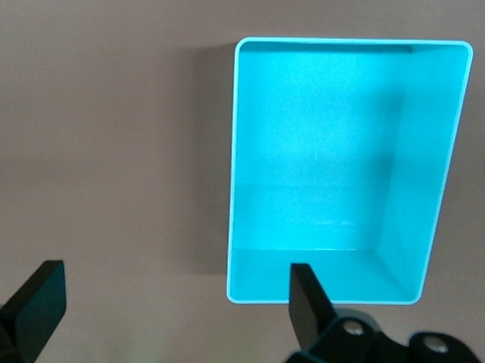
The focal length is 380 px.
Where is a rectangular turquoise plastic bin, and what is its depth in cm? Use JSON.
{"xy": [345, 123], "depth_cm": 50.3}
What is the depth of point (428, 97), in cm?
44.7
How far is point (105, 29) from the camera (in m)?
0.472
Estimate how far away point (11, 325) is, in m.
0.113
